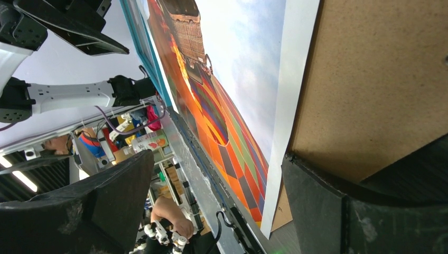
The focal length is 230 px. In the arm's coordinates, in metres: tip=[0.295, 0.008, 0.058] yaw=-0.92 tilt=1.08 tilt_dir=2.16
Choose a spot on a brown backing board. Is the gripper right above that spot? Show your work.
Brown backing board: pixel (372, 113)
Going straight down, the gripper lands at: (264, 136)
Offset right in the image ~ 0.054 m
Offset up in the image ~ 0.067 m
Image right, in the arm's axes = (cos(yaw), sin(yaw)) = (cos(-0.92), sin(-0.92)) = (0.606, -0.796)
Image up, in the arm's axes = (-sin(yaw), cos(yaw)) = (0.796, 0.606)
Move = offset right * image right + offset up * image up = 0.054 * (0.606, -0.796) + 0.067 * (0.796, 0.606) = (0.086, -0.002) m
Goal = tip + move = (0.295, 0.008) + (0.086, -0.002) = (0.381, 0.006) m
Distance to move = sqrt(0.086**2 + (-0.002)**2) = 0.086 m
Lined up (within 0.02 m)? 0.086 >= 0.02, so no
